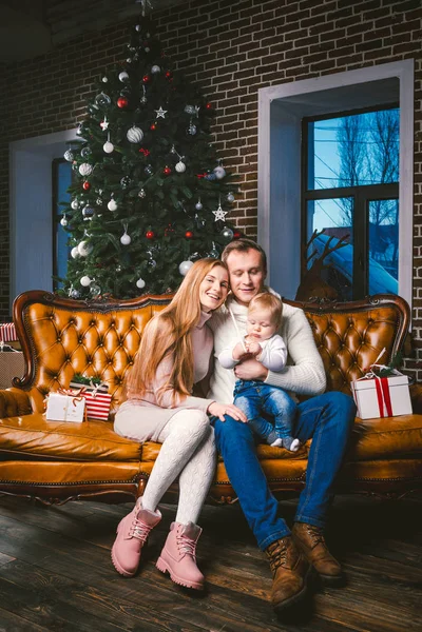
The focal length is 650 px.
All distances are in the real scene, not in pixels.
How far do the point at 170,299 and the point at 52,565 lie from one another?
4.84 feet

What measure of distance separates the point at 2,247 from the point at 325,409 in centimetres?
583

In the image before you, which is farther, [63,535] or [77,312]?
[77,312]

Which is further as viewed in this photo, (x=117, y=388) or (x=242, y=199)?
(x=242, y=199)

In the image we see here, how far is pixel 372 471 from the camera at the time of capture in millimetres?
2676

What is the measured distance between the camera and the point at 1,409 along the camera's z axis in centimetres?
299

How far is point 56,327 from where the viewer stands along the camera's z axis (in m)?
3.37

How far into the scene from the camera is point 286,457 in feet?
8.41

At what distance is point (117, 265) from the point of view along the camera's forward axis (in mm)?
5062

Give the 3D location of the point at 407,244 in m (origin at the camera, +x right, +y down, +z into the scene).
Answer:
(1.42, -0.51, 4.70)

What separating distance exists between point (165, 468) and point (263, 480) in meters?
0.36

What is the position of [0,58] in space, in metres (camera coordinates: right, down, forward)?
(-2.26, -2.77, 7.01)

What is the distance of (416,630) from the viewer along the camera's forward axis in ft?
6.59

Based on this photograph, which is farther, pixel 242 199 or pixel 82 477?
pixel 242 199

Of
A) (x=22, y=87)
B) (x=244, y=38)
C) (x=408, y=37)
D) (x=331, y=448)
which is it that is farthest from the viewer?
(x=22, y=87)

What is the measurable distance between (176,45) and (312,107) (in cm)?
141

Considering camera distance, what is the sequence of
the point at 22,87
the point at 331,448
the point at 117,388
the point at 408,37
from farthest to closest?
the point at 22,87
the point at 408,37
the point at 117,388
the point at 331,448

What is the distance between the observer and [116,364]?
11.1 ft

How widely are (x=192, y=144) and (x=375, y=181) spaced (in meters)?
1.60

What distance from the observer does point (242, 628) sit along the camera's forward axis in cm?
203

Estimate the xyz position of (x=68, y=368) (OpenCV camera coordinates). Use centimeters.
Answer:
(-73, 27, 333)

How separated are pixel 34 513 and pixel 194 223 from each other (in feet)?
8.57

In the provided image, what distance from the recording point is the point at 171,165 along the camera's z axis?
4.99m
